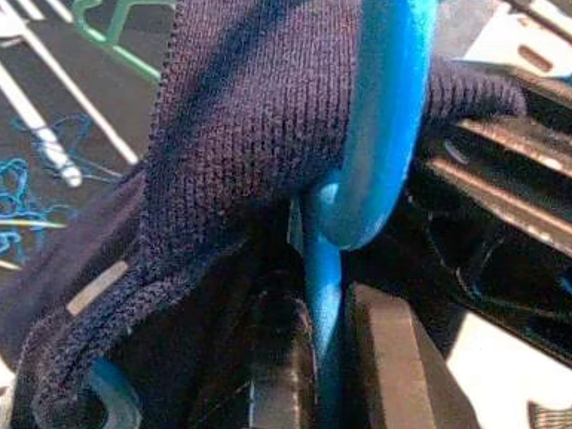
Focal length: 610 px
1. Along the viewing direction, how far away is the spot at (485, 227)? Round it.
around 8 centimeters
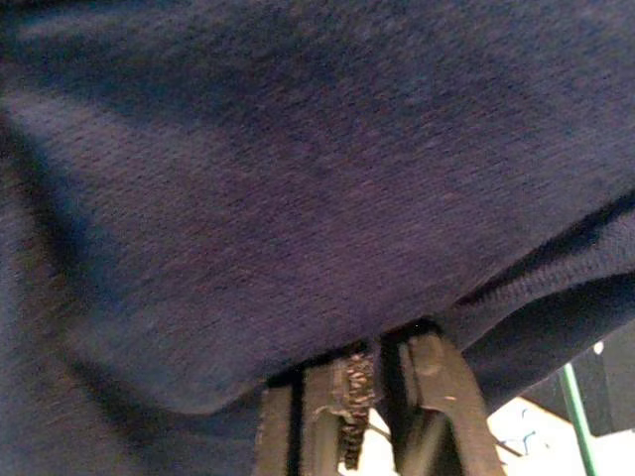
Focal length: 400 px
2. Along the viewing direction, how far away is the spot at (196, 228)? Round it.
around 6 centimeters
